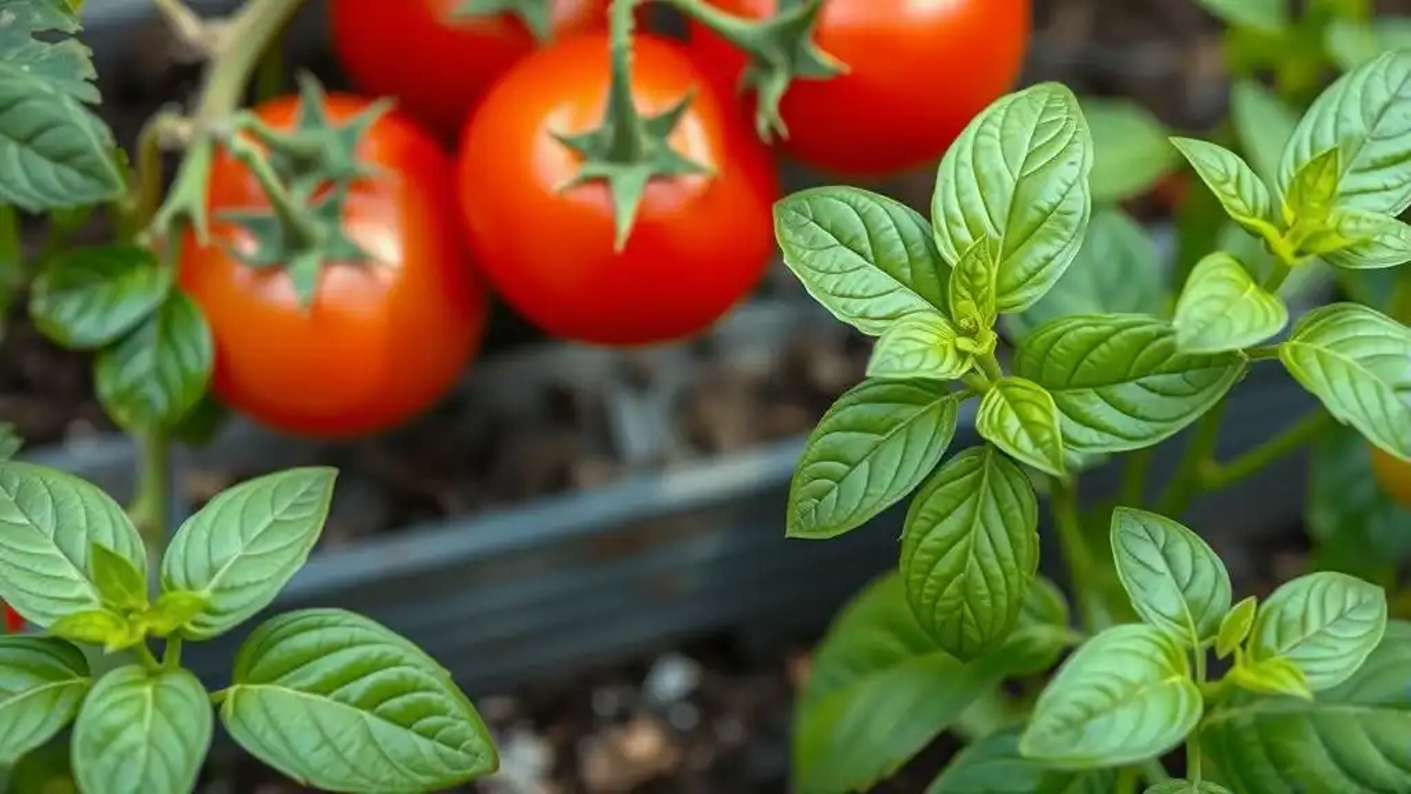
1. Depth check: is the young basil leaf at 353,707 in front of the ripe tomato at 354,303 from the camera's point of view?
yep
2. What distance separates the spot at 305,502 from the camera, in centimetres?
Approximately 38.2 centimetres.
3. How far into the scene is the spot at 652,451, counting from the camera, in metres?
Around 0.578 metres.
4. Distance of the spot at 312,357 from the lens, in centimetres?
Its depth is about 47.4 centimetres.
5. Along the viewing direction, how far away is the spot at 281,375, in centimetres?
Maybe 47.7 centimetres.
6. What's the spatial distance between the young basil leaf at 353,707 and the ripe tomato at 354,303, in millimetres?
That's roughly 124 millimetres.
